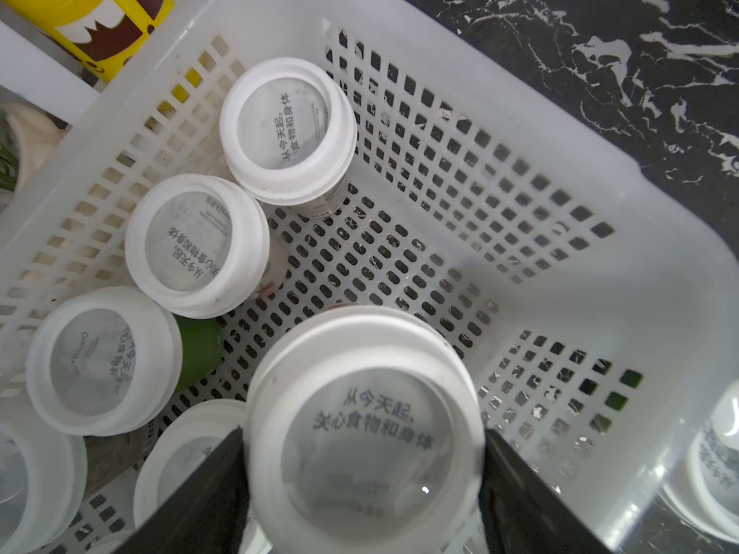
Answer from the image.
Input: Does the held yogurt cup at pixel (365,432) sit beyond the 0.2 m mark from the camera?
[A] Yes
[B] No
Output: [B]
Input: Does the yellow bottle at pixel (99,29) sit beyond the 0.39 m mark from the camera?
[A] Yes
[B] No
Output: [B]
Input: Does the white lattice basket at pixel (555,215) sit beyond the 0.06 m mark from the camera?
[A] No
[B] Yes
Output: [B]
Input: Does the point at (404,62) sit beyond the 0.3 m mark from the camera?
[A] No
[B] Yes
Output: [A]
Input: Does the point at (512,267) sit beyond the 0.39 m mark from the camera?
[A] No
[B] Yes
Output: [A]
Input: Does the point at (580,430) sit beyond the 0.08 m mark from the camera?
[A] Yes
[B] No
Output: [A]
